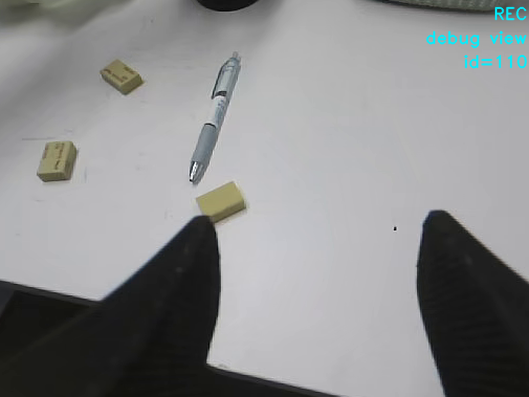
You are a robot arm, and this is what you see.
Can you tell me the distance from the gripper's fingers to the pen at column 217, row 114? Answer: 12.5 inches.
